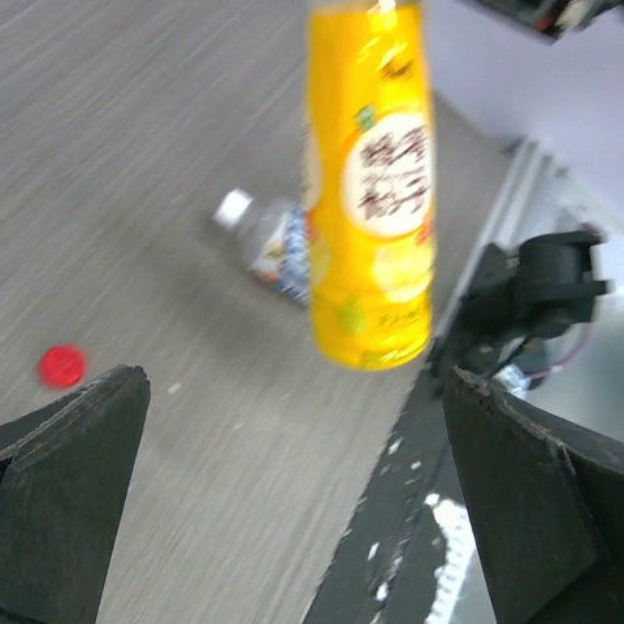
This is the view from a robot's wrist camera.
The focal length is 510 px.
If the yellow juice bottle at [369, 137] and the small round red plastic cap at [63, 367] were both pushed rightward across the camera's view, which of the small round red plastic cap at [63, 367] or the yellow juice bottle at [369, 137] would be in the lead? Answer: the yellow juice bottle
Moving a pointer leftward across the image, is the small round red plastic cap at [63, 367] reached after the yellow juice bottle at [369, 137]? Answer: yes
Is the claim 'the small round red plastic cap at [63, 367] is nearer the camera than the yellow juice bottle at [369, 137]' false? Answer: yes
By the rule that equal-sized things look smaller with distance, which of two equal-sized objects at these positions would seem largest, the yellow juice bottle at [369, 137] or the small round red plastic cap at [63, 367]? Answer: the yellow juice bottle
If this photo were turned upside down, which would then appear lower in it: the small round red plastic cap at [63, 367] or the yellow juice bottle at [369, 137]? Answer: the yellow juice bottle
